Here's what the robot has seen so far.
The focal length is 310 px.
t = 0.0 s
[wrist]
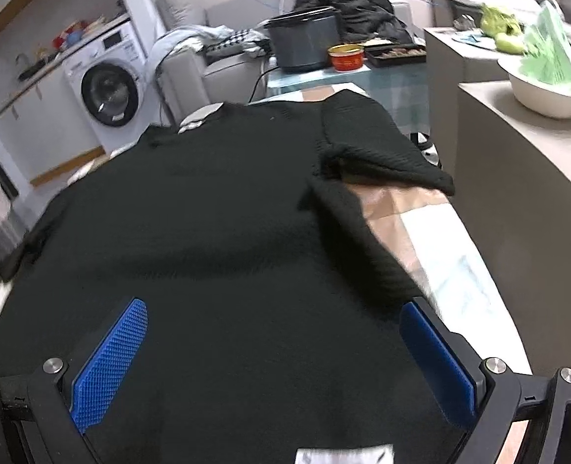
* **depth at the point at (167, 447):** 142 mm.
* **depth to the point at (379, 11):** 1093 mm.
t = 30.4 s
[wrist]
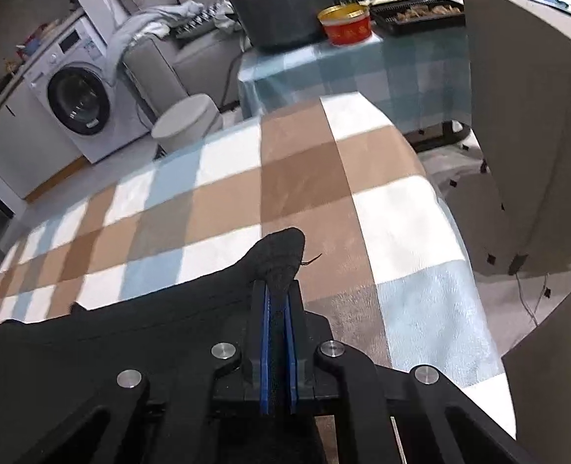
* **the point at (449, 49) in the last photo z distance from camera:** 561 mm.
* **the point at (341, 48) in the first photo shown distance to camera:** 941 mm.
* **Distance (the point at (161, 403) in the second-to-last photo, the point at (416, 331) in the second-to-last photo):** 165 mm.
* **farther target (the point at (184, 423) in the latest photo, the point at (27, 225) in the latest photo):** The point at (27, 225) in the latest photo.
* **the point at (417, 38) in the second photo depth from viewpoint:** 555 mm.
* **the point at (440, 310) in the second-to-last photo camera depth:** 189 mm.
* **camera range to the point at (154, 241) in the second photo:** 262 mm.
